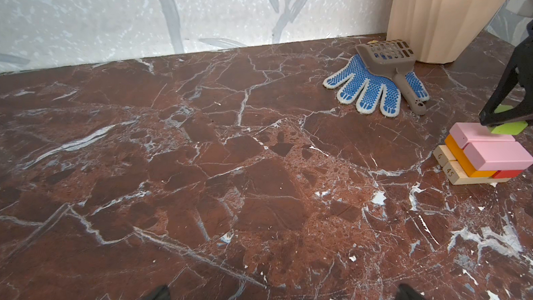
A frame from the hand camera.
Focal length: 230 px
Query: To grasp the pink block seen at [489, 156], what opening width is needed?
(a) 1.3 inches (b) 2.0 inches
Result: a
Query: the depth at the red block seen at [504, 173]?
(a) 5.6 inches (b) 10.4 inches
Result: b
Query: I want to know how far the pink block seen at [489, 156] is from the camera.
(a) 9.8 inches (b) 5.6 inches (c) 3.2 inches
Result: a
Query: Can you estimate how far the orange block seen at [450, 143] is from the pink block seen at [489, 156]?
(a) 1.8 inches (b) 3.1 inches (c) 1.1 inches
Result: a
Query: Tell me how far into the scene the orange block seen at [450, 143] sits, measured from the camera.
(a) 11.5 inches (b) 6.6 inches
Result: a
